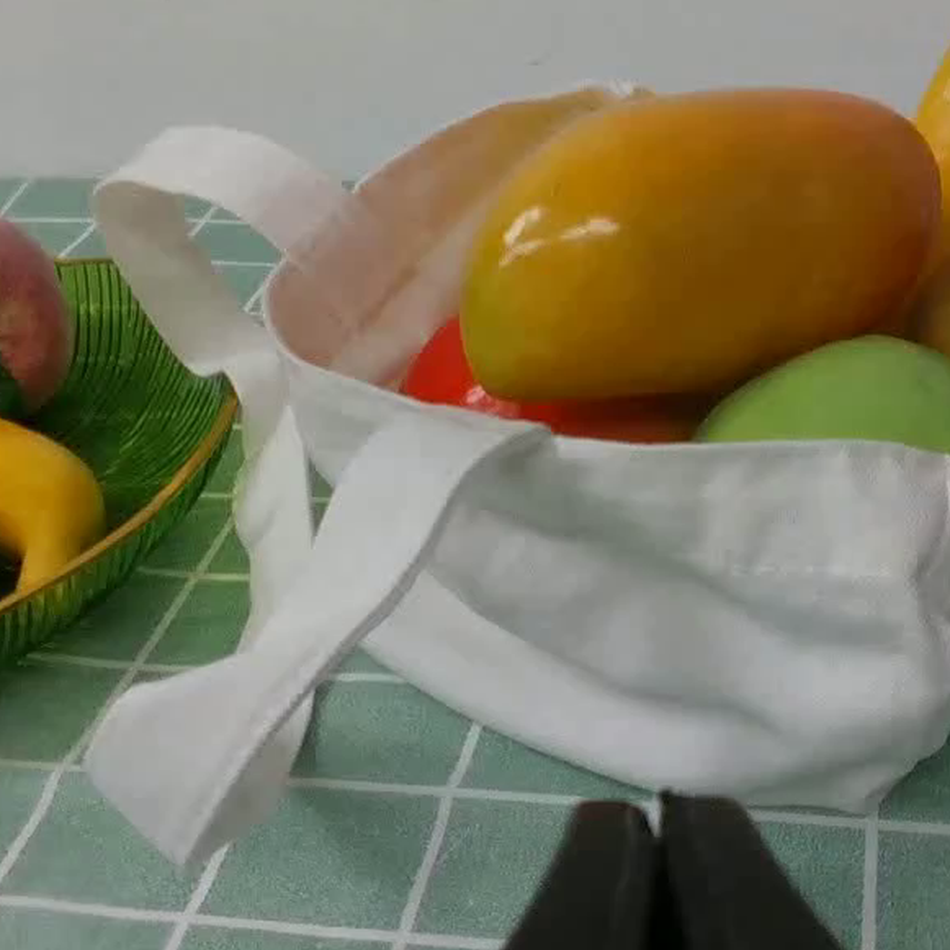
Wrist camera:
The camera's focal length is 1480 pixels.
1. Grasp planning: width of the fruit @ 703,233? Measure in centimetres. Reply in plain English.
Close to 6.0 centimetres.
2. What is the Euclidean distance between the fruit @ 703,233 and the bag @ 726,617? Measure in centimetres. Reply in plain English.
It's about 7.4 centimetres.
